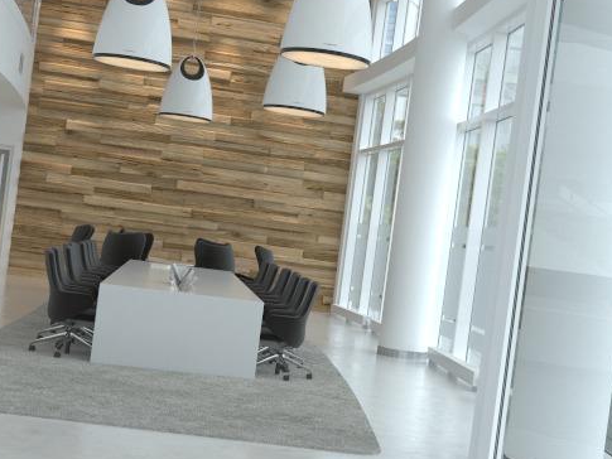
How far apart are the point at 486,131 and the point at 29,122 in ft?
35.0

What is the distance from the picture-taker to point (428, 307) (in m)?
14.5

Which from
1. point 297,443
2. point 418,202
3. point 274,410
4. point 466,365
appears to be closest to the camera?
point 297,443

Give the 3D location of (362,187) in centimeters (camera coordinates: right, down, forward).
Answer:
(110, -81, 2157)

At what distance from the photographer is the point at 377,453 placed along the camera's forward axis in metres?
7.54

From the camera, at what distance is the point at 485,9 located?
13.0 meters

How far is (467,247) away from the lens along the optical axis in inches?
541

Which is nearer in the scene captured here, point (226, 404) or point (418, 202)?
point (226, 404)

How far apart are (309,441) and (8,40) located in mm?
10285

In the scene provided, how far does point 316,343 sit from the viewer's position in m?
15.0

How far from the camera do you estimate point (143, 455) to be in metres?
6.61

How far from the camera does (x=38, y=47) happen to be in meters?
21.4

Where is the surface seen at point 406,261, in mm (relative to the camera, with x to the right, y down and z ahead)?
(1311, 418, 14443)

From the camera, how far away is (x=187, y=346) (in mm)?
10404

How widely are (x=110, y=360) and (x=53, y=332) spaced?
222 cm

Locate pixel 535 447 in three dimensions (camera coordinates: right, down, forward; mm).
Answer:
(1053, 999, 5050)

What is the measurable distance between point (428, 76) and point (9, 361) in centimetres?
698

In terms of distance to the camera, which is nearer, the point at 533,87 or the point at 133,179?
the point at 533,87

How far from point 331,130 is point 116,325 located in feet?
39.5

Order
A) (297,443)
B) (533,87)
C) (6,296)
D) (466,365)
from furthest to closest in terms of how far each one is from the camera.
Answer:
(6,296)
(466,365)
(297,443)
(533,87)

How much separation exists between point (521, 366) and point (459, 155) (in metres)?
10.4

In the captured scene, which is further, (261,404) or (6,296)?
(6,296)

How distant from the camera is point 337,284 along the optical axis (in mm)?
21606
